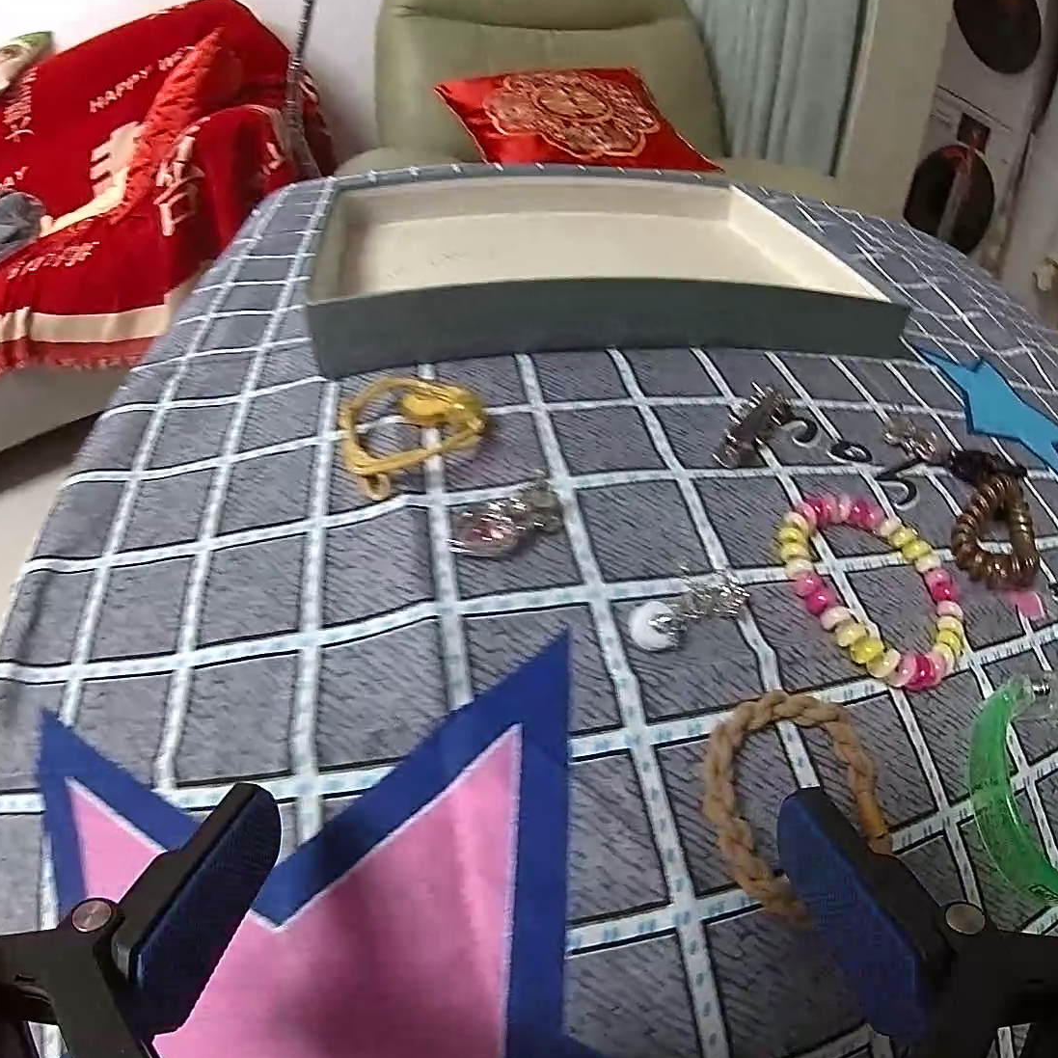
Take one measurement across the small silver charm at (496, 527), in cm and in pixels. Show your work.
Real span ≈ 3.6 cm
Opposite edges: (449, 545), (560, 504)
Span in the image = sqrt((560 - 449)^2 + (545 - 504)^2) = 118 px
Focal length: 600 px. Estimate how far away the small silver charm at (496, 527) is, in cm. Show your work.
Distance = focal length * real span / span in the image = 600 * 3.6 / 118 = 18.3 cm
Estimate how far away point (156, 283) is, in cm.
70.1
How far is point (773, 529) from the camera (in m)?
0.177
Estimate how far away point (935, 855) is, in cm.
11.6
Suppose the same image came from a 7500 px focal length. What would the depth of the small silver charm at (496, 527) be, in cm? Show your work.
Distance = focal length * real span / span in the image = 7500 * 3.6 / 118 = 228.8 cm
